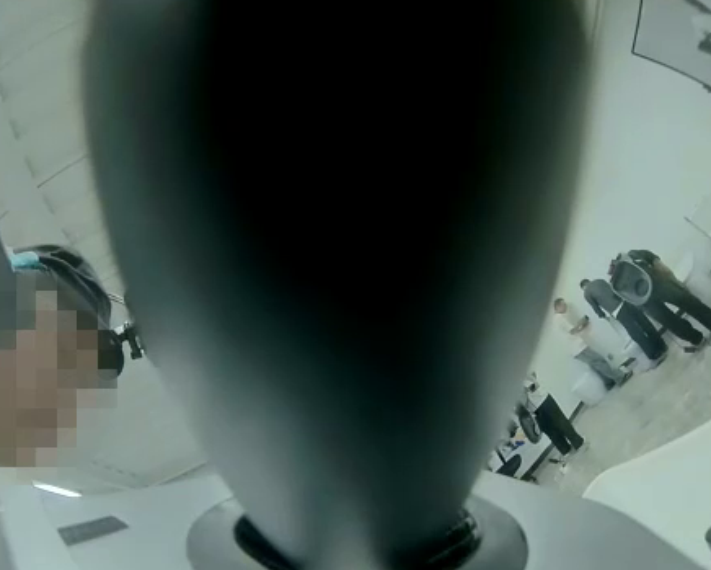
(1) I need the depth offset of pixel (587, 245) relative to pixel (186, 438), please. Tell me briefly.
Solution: Estimated 34 cm.
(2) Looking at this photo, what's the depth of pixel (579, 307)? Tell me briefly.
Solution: Roughly 290 cm from the viewpoint.
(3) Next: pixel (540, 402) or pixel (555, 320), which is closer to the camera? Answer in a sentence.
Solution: That would be pixel (540, 402).
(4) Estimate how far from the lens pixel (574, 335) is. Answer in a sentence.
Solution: It's roughly 284 cm from the lens.
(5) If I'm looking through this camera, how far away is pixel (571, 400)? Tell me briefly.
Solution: Roughly 288 cm.
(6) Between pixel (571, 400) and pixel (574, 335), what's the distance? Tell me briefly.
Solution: Straight line: 116 cm.
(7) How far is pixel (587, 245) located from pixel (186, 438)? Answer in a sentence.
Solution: I'd say 580 cm.
